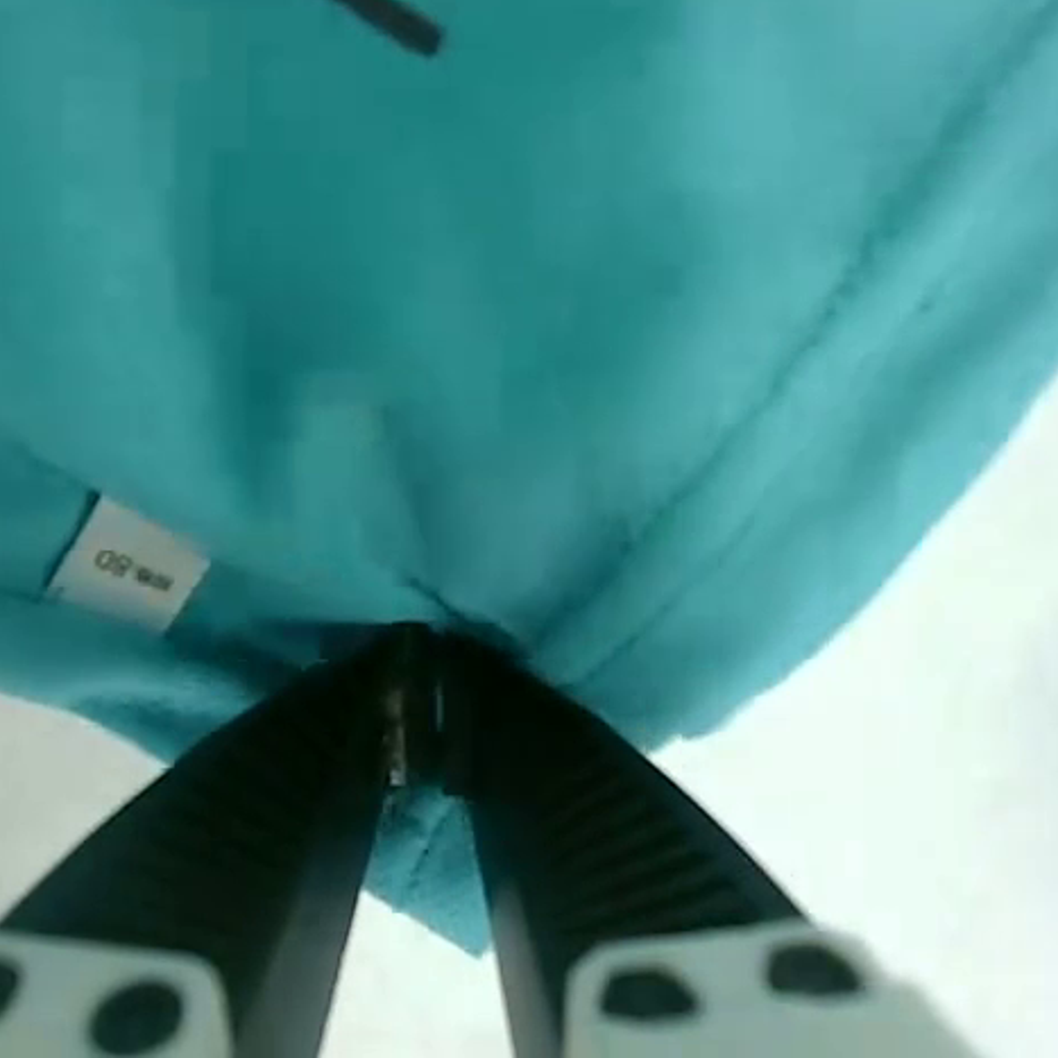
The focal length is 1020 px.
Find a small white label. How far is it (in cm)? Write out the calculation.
Location: (125, 569)
Endpoints: (73, 544), (183, 602)
Apparent size = sqrt((183 - 73)**2 + (602 - 544)**2) = 124 px
Physical size ~ 1.5 cm
Distance = focal length * physical size / apparent size = 1020 * 1.5 / 124 = 12.3 cm
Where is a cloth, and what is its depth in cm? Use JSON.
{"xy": [596, 327], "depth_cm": 11.6}
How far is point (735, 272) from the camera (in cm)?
11.4
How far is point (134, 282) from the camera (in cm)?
11.1
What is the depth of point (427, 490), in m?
0.121
